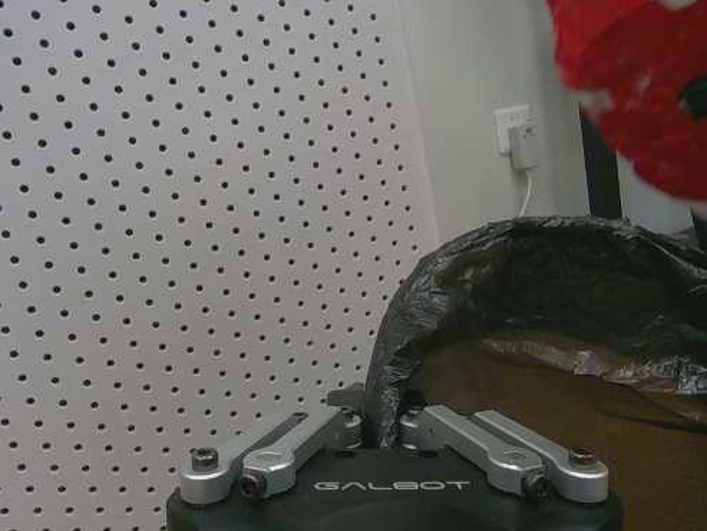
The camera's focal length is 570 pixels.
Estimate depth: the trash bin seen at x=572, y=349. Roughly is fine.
27cm

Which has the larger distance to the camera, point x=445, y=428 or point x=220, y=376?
point x=220, y=376

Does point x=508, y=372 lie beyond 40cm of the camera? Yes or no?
no

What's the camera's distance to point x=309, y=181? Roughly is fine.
40cm

